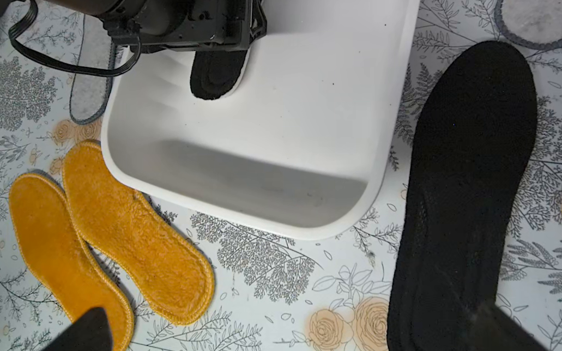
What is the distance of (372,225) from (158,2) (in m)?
0.220

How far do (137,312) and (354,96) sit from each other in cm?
27.6

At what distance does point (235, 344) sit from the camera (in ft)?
1.075

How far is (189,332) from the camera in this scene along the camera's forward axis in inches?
13.59

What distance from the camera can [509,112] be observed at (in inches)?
10.37

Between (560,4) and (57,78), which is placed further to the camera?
(57,78)

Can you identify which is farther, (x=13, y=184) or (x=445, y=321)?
(x=13, y=184)

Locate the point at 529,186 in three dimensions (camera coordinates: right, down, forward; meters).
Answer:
(0.176, 0.005, 0.261)

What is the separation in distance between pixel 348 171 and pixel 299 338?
128 millimetres

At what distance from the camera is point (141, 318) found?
0.367 meters

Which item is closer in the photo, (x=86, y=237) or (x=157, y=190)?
(x=157, y=190)

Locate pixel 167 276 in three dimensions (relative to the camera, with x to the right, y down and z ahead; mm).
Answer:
(-102, 82, 351)

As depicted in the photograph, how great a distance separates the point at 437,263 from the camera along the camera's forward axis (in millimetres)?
271

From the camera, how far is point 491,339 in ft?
0.312

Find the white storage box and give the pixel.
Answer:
(252, 206)

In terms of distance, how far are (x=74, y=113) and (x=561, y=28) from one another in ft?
1.619

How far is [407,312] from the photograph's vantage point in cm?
27.4

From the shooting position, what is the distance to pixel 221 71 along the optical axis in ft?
1.151
